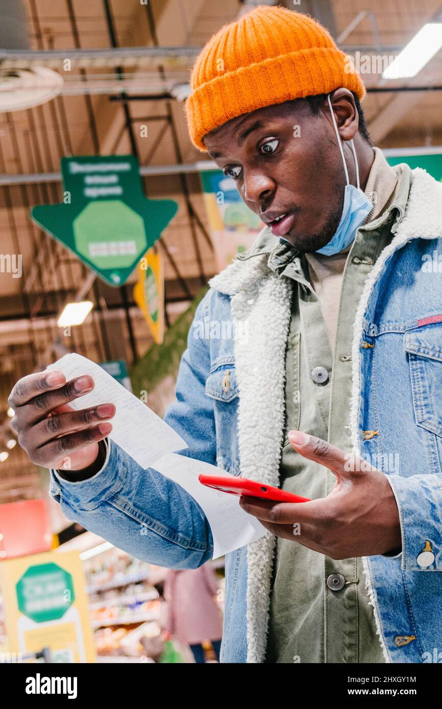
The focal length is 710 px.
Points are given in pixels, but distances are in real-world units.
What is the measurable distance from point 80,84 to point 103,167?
1.04 meters

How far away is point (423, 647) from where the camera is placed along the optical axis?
107 cm

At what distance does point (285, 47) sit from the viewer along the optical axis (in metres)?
1.39

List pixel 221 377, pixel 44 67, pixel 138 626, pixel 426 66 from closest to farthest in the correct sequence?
1. pixel 221 377
2. pixel 44 67
3. pixel 426 66
4. pixel 138 626

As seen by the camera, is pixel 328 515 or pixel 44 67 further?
pixel 44 67

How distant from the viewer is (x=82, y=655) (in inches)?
174

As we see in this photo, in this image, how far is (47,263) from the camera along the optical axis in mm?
8242

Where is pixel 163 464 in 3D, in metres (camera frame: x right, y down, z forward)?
(-0.10, 0.19, 1.23)

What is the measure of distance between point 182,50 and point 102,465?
10.9 feet

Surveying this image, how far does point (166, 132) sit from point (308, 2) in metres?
2.98

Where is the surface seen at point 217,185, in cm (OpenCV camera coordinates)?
(-2, -89, 373)

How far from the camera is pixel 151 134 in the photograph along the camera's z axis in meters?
6.67

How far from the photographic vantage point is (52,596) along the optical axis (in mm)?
4746

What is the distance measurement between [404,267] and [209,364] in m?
0.44

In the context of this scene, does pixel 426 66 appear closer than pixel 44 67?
No

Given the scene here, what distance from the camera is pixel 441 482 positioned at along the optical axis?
1.03 metres

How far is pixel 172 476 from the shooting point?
48.7 inches

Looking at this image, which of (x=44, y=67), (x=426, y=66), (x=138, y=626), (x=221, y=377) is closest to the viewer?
(x=221, y=377)

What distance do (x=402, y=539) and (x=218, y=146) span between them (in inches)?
31.7

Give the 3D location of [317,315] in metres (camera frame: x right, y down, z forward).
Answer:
(0.18, -0.07, 1.29)

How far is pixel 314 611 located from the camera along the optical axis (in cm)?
114

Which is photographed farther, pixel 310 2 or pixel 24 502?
pixel 24 502

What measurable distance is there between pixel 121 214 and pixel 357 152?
8.47ft
